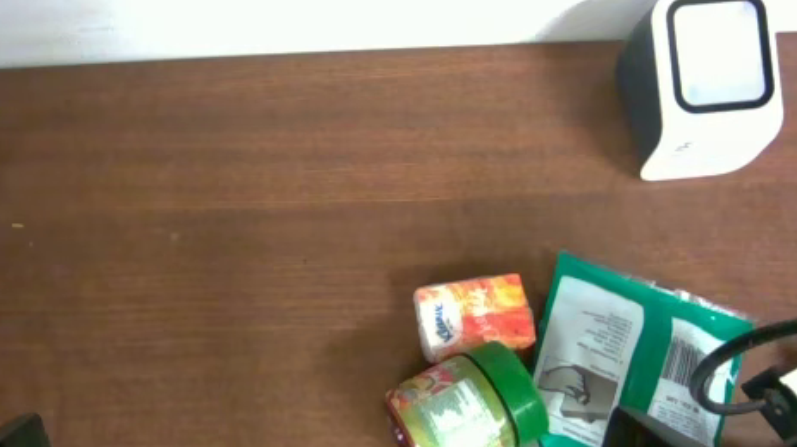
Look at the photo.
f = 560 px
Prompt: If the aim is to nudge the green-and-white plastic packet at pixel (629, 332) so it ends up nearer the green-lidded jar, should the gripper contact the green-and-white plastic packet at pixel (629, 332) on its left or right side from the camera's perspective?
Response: right

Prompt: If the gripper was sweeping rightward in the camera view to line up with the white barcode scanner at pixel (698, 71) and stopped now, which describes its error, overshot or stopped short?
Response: stopped short

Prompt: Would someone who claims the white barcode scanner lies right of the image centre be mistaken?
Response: no

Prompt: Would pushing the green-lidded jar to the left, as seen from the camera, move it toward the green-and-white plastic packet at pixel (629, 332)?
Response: no

